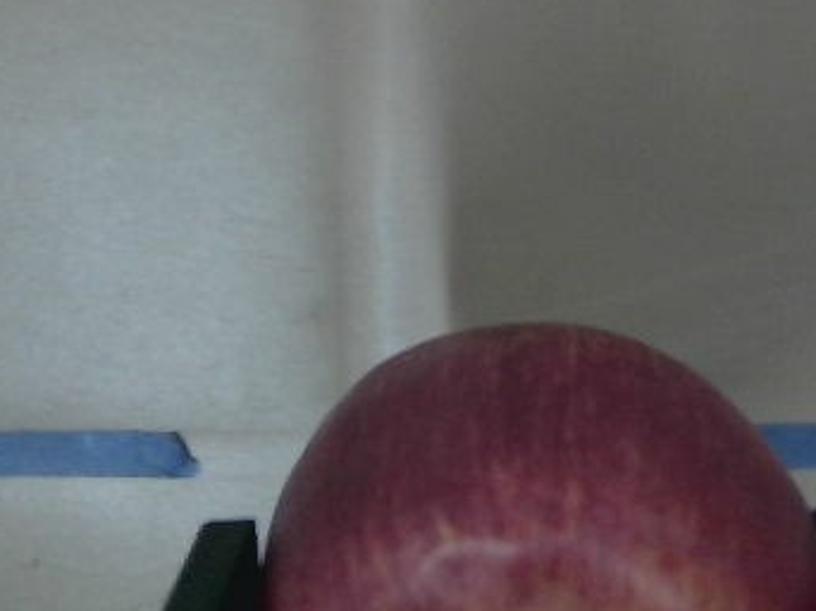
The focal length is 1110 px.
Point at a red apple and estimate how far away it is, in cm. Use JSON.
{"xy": [530, 528], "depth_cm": 13.1}
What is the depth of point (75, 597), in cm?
23.0
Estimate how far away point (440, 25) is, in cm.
20.1
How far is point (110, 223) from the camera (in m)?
0.212
